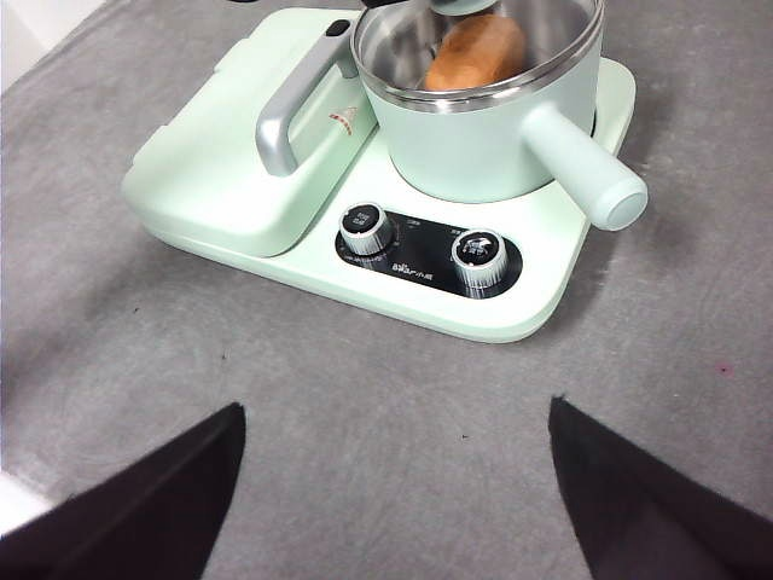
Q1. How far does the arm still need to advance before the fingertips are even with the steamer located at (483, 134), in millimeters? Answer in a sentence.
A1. The approach-axis offset between the TCP and the steamer located at (483, 134) is 228 millimeters.

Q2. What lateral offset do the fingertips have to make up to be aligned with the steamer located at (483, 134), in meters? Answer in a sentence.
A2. I need to move sideways to line up with the steamer located at (483, 134), and the move is 0.051 meters right.

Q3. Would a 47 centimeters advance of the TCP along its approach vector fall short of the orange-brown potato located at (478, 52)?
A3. no

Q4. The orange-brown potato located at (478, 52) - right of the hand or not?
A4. yes

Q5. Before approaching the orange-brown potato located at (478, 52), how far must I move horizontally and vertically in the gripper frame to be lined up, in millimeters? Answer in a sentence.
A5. The sideways and vertical offset from the gripper's axis to the orange-brown potato located at (478, 52) is 50 millimeters right and 86 millimeters up.

